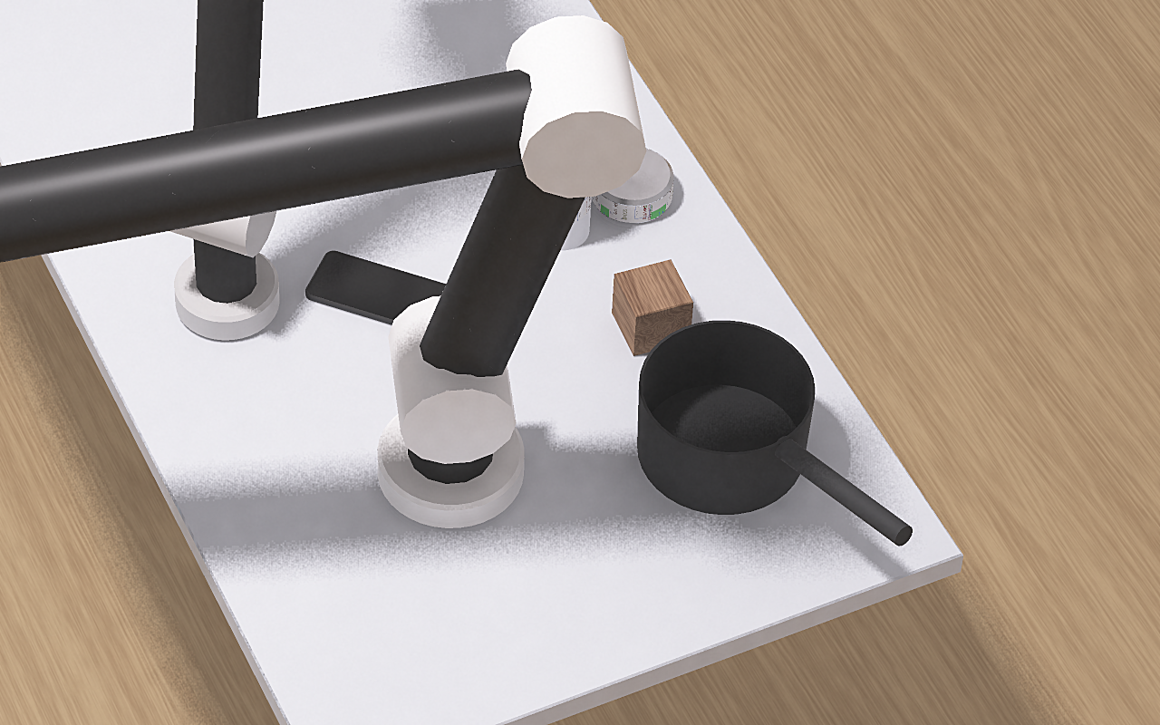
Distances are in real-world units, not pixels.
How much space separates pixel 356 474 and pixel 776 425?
1.366 ft

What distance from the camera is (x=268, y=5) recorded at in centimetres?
404.2

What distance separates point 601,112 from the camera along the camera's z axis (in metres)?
3.187

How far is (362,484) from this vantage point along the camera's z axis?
3613 millimetres

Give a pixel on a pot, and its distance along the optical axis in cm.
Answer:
(736, 424), 367.3 cm

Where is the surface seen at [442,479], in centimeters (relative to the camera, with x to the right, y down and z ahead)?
(-13.1, 11.2, 356.9)

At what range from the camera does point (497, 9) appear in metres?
4.050

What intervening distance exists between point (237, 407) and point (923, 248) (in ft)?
4.424

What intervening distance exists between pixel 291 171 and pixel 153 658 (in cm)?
121.0

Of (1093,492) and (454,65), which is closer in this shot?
(454,65)

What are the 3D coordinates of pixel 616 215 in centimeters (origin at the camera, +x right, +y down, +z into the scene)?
(3.8, -15.2, 383.9)

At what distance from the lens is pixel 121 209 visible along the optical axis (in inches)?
127.17

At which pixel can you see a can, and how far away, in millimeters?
(640, 193), 3830 millimeters

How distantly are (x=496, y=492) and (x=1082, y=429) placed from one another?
1222mm

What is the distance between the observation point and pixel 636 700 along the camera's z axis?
4.283 m

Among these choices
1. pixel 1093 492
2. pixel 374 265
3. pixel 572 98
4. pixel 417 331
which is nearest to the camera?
pixel 572 98

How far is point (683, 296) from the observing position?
3704 mm

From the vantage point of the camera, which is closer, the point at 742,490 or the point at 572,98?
the point at 572,98

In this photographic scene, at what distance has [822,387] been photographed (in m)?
3.713
